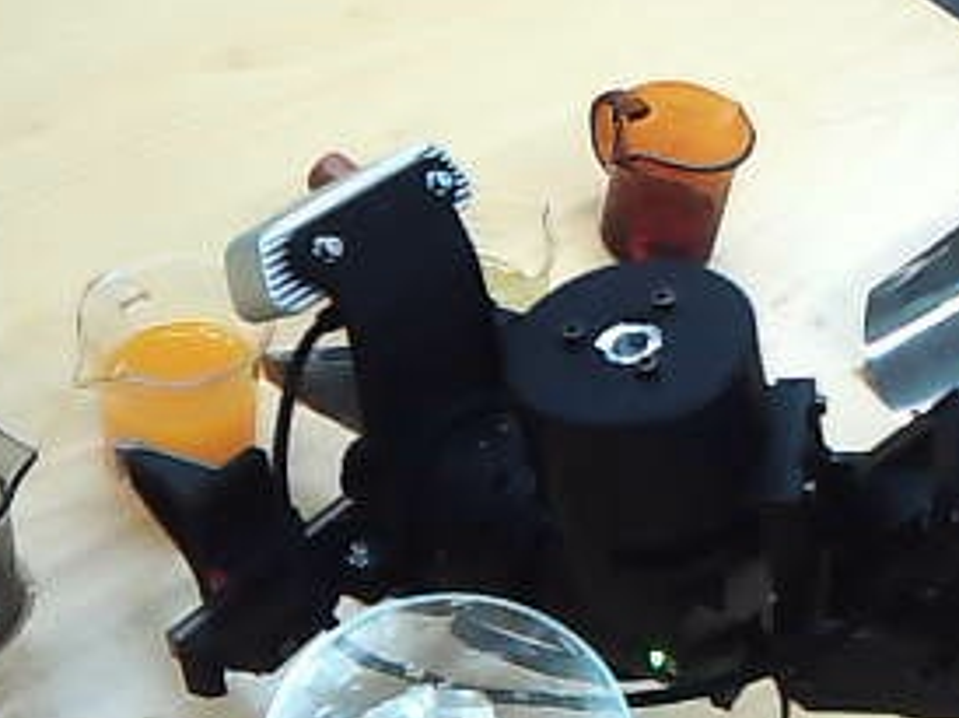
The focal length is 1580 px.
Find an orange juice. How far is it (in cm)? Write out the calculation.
Pixel: (180, 376)
Opposite edges: (99, 392), (253, 392)
Size in the image = 253 - 99 = 154 px
Actual size: about 5.1 cm
Distance from the camera = focal length * actual size / size in the image = 1580 * 5.1 / 154 = 52.3 cm
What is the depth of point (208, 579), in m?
0.444
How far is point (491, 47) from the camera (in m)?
0.761
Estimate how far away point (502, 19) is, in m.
0.780
